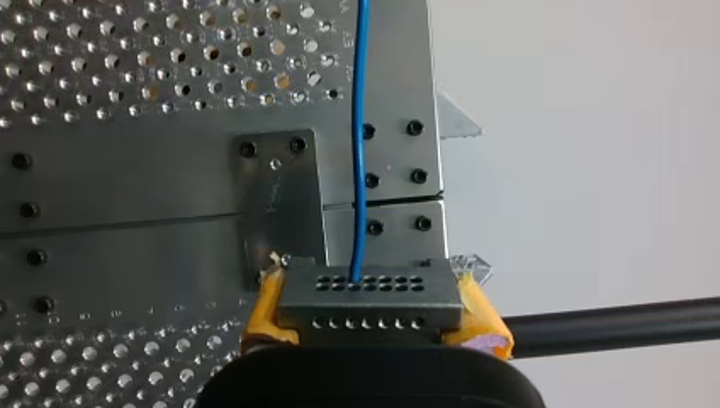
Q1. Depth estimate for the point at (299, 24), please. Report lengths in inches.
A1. 12.2 inches

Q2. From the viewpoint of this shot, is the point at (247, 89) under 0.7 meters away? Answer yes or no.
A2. yes

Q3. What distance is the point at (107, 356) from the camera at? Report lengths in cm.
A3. 32.7 centimeters

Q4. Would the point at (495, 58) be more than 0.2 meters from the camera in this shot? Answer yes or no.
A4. yes

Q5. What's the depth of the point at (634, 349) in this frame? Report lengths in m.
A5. 0.363 meters

